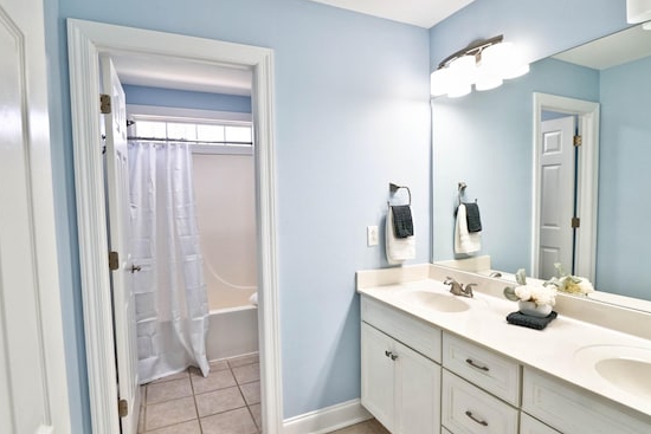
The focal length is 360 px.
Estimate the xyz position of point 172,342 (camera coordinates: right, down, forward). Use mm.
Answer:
(-1222, 1001, 2911)

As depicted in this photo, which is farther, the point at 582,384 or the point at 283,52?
the point at 283,52

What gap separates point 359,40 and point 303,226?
1.13 meters

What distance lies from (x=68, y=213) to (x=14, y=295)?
1184 mm

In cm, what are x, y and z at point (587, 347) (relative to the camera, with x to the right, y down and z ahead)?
(92, 46, 123)

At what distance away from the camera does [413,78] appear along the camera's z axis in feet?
7.37

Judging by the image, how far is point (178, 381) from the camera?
2.75 meters

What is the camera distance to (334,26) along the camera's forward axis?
6.55 feet

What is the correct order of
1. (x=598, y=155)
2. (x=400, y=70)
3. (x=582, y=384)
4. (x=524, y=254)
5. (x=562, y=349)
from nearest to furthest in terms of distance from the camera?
(x=582, y=384)
(x=562, y=349)
(x=598, y=155)
(x=524, y=254)
(x=400, y=70)

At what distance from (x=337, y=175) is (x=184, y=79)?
178cm

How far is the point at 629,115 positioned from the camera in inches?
53.4

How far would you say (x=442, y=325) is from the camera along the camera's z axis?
1483mm

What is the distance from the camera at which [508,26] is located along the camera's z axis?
1.79 m

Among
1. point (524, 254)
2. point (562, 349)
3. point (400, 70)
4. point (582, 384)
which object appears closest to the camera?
point (582, 384)

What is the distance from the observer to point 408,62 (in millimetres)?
2223

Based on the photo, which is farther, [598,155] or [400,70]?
[400,70]

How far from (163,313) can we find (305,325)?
1.51 m

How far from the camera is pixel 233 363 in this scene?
2989mm

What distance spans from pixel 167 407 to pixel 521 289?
7.50ft

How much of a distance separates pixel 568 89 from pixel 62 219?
2.25m

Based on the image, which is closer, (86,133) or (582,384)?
(582,384)

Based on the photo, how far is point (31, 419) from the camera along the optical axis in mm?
582

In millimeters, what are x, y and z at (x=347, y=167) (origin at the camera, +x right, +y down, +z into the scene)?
(131, -292, 2086)
